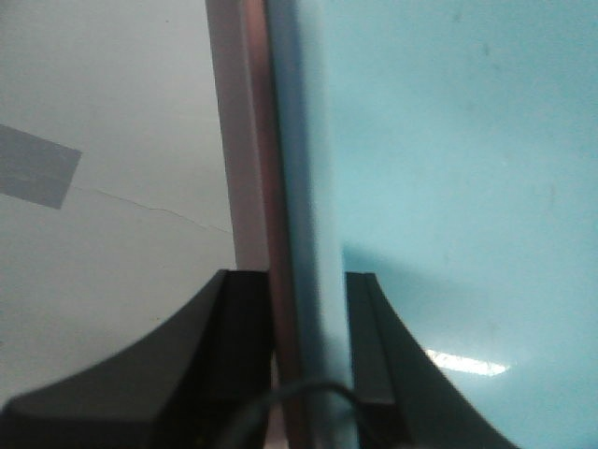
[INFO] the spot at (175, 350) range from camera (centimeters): 7
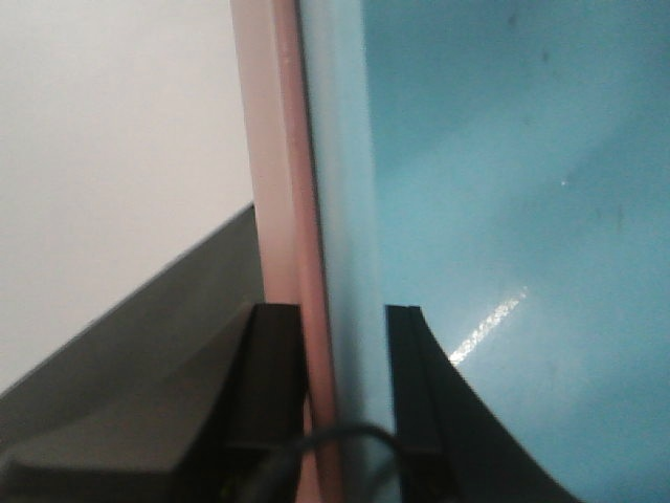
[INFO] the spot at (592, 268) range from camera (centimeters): 20
